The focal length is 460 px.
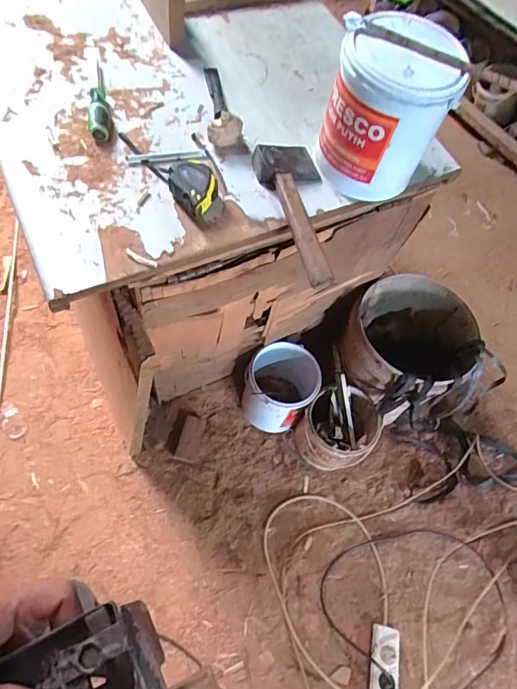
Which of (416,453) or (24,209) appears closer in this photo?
(24,209)

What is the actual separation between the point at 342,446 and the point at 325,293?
0.366 metres

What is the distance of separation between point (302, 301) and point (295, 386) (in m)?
0.365

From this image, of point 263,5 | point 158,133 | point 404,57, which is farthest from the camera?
point 263,5

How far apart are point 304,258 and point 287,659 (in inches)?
36.57

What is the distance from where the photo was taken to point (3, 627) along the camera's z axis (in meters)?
0.257

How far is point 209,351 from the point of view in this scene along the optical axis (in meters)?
1.058

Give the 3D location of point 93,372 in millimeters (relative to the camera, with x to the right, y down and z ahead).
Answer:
(-474, 81, 1332)

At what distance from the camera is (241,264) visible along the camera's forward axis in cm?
74.0

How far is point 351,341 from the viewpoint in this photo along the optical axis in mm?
1069

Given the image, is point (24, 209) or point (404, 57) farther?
point (24, 209)

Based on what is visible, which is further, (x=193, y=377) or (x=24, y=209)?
(x=193, y=377)

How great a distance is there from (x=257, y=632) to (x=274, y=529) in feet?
0.748

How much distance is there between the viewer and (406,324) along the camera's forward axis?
1222 millimetres

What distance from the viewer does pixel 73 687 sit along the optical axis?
26.2 cm

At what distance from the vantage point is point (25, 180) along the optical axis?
2.250 ft

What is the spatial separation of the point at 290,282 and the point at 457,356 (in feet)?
1.642

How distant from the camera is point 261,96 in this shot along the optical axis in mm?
795

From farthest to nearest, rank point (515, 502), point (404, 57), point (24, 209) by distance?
point (515, 502) → point (24, 209) → point (404, 57)

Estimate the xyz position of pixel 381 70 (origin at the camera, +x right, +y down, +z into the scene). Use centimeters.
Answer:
(15.2, -33.8, 56.4)

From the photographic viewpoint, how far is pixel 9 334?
4.552 ft

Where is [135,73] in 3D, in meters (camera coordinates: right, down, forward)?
(-0.208, -0.458, 0.770)

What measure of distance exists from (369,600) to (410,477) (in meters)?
0.324
